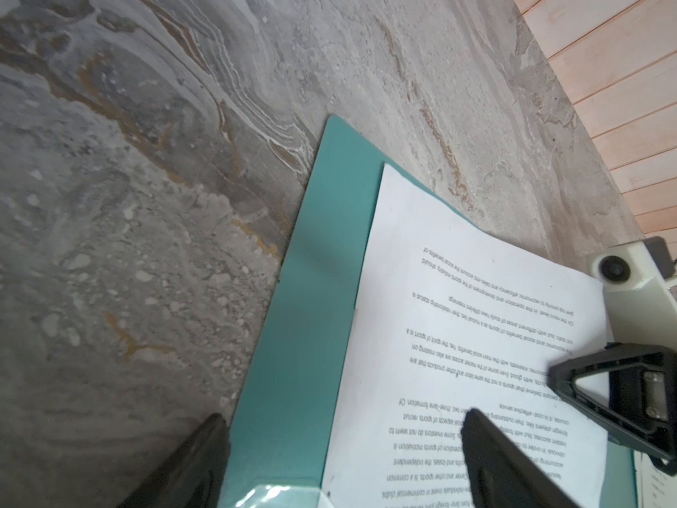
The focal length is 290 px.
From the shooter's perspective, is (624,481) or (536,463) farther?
(624,481)

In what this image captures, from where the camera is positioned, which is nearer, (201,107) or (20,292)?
(20,292)

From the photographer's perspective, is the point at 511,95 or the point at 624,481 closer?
the point at 511,95

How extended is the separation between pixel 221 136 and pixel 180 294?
0.187 feet

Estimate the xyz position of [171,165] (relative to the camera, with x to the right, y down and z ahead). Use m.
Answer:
(-0.057, -0.028, 0.101)

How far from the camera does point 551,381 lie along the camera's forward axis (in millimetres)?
193

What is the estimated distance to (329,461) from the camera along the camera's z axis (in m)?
0.117

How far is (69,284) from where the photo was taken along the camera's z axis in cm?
8.3

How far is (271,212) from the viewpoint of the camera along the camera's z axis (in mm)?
119

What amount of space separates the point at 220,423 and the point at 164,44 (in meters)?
0.122

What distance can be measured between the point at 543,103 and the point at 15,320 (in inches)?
16.00

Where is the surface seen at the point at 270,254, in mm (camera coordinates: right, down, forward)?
(-27, 1, 116)

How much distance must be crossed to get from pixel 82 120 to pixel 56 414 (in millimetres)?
79

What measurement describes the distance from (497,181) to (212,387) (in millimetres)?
233

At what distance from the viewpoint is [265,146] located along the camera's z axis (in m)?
0.121

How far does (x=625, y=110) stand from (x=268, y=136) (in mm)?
499

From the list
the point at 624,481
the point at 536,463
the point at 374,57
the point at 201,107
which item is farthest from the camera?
the point at 624,481

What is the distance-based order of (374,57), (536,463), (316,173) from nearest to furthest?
(316,173) → (374,57) → (536,463)

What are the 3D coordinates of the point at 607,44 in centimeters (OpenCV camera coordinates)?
(30.5, -22.2, 32.8)

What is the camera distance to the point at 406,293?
154mm

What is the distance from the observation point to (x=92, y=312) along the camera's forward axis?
8.4 cm

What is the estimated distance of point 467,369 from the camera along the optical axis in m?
0.173

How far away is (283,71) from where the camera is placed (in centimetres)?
13.1
